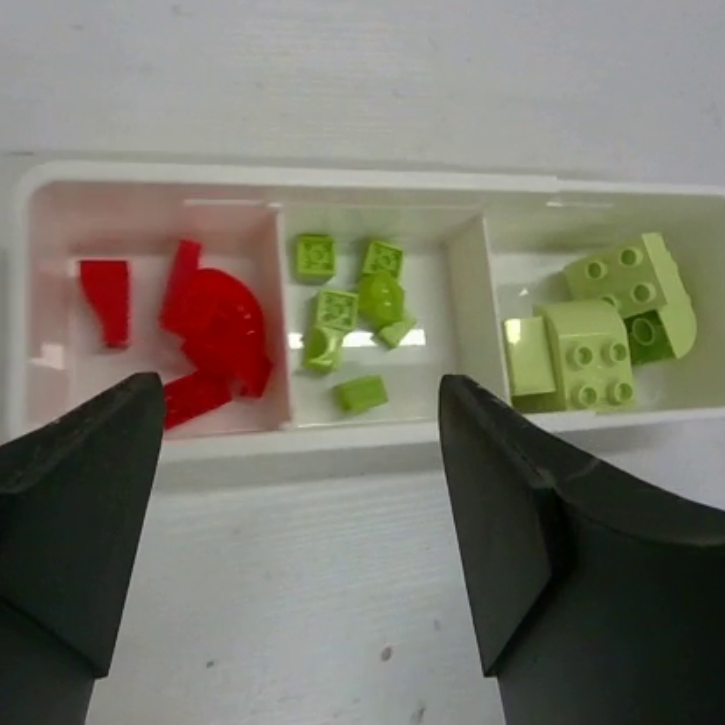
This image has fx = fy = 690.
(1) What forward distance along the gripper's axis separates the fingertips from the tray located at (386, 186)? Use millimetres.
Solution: Around 113mm forward.
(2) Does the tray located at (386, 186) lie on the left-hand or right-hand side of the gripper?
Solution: Confirmed: right.
